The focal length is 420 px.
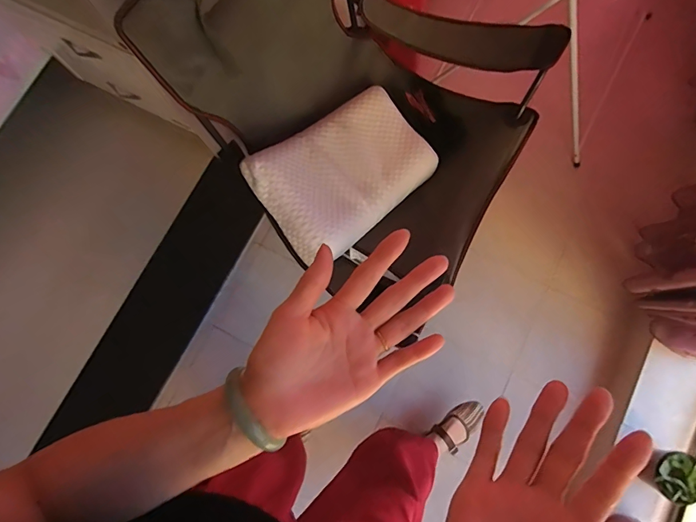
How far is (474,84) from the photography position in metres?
1.362

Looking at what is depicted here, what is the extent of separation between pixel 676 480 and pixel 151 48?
55.38 inches

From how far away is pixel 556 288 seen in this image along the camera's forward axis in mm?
1339

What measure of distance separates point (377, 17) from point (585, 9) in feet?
3.325

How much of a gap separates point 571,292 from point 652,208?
1.202 ft

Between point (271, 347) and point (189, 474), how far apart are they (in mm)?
118

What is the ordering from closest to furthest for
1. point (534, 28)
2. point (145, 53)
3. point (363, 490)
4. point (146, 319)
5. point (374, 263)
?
point (374, 263), point (145, 53), point (363, 490), point (534, 28), point (146, 319)

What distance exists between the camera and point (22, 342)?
1.464m

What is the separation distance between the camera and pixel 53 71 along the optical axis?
52.63 inches

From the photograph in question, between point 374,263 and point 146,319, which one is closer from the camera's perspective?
point 374,263

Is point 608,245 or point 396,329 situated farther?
point 608,245

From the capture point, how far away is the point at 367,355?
321 mm

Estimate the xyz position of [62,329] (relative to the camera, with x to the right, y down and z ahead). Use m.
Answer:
(-0.998, 0.239, 1.509)

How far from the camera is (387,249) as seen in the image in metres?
0.315

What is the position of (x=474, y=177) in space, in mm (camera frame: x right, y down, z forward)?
(311, -206, 1028)

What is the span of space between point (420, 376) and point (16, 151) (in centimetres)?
147.1

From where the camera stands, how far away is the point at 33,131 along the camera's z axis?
4.540 feet

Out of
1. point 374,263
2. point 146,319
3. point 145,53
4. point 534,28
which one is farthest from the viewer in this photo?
point 146,319

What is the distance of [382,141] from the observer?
1071 mm

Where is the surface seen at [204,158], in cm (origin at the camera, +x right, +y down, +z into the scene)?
(-50.9, -36.4, 151.7)

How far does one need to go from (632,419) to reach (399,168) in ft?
3.008

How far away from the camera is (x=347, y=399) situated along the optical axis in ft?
1.025
